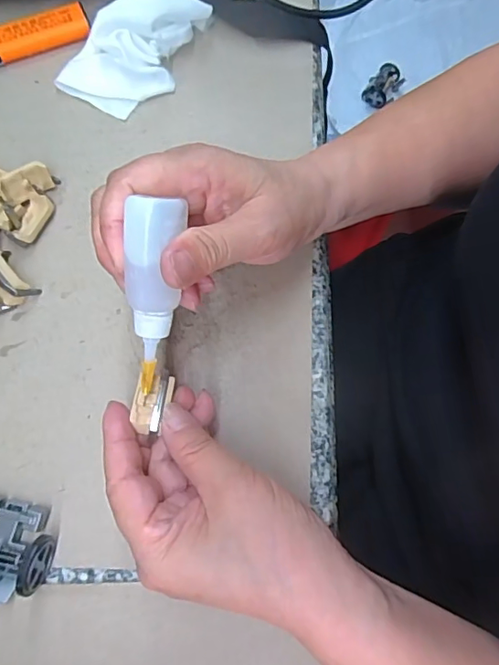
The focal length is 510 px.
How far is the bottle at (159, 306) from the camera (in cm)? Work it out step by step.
Endpoints: (150, 196), (150, 393)
True size ≈ 8.8 cm
Size in the image = 393 - 196 = 197 px
Distance = focal length × true size / size in the image = 510 × 8.8 / 197 = 22.8 cm
